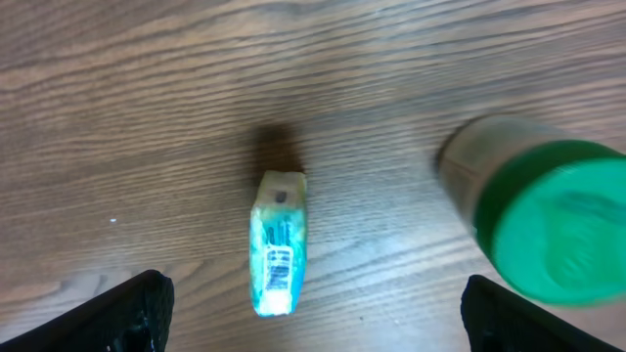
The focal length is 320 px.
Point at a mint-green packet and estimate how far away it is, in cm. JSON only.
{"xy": [279, 209], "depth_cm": 16.5}
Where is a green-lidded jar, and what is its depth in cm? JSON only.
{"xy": [533, 180], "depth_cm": 11.9}
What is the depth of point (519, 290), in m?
0.133
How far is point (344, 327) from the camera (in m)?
0.259
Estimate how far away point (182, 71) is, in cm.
19.2
